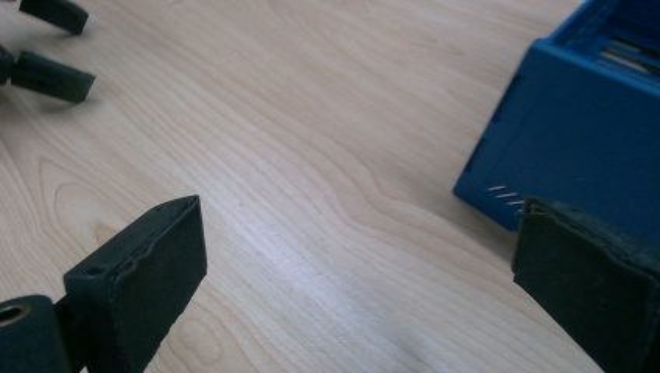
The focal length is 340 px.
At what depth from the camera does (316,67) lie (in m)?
0.27

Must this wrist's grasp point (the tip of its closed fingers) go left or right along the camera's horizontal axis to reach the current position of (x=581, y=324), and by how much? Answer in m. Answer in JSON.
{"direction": "right", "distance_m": 0.044}

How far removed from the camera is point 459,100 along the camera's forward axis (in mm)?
246

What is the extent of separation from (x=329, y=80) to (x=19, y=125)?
0.22 meters

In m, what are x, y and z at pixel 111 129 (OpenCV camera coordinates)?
(-0.146, -0.038, 0.226)

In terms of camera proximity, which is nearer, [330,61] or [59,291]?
[59,291]

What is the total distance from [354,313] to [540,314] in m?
0.09

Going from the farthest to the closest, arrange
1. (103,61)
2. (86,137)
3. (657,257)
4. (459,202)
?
(103,61)
(86,137)
(459,202)
(657,257)

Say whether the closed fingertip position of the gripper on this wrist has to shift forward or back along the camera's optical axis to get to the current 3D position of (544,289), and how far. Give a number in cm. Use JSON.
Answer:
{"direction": "back", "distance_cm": 3.3}

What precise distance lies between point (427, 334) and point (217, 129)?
6.89 inches

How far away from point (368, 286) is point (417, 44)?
21.8 centimetres

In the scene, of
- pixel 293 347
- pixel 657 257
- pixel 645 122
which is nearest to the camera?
pixel 657 257

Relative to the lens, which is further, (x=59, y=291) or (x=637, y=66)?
(x=637, y=66)

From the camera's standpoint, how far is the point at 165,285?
0.07 m

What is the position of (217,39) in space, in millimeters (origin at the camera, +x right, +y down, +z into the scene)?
(-96, -126, 288)

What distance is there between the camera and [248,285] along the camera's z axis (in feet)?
0.54

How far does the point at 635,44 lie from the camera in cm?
28.5

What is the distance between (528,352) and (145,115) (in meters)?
0.26

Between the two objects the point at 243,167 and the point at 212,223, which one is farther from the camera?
the point at 243,167

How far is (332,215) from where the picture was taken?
0.617ft

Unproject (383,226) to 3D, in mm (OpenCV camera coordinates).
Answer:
(30, 22, 185)

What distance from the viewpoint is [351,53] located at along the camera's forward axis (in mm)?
279

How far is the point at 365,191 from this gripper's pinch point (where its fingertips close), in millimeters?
86

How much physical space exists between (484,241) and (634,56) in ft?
0.78

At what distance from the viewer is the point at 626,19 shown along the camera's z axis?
0.29 metres

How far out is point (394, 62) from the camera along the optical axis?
27.2 centimetres

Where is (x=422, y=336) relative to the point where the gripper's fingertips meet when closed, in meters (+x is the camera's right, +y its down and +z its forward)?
(0.033, 0.061, 0.039)
